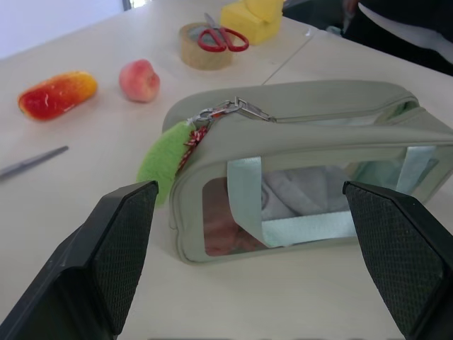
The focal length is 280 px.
| the peach seen at (139,79) breadth (m) | 0.06 |
| the keychain distance from viewpoint (m) | 0.18 |
| the peach seen at (139,79) depth (from camera) (m) | 0.40 |
| measured distance the peach seen at (139,79) to the keychain seen at (168,155) (m) | 0.27 |
